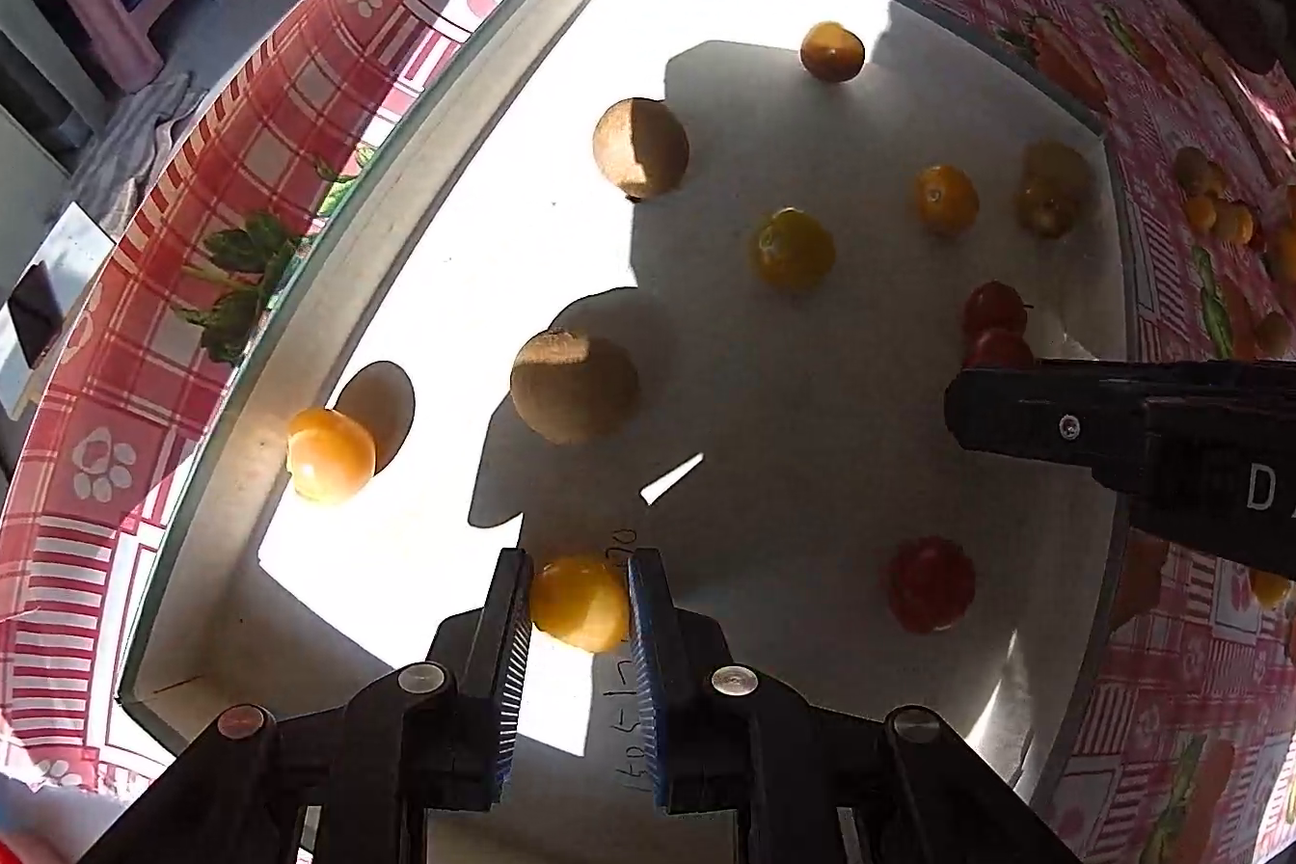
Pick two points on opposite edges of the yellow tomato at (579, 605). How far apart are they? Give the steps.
Physical size ≈ 2.0 cm
Endpoints: (579, 554), (579, 649)
Size in pixels = 649 - 554 = 95 px
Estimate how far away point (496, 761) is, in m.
0.068
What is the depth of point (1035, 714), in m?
0.113
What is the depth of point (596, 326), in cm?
14.5
